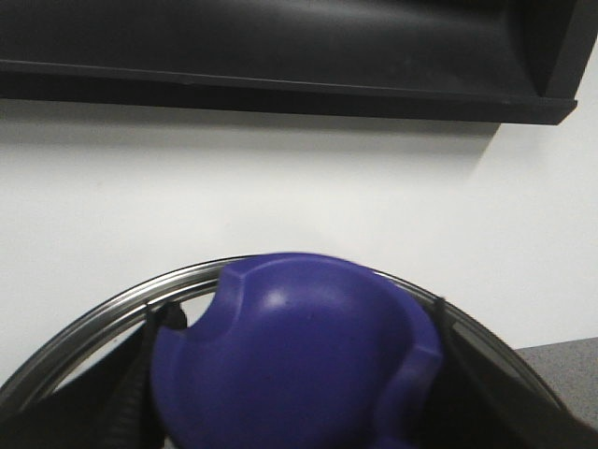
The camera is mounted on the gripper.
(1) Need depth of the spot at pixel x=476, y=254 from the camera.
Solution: about 50.7 cm
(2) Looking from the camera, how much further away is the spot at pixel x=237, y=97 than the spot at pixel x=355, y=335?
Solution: about 19.8 cm
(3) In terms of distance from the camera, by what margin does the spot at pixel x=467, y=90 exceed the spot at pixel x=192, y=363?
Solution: about 26.9 cm
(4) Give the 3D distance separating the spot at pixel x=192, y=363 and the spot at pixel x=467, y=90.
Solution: about 33.4 cm
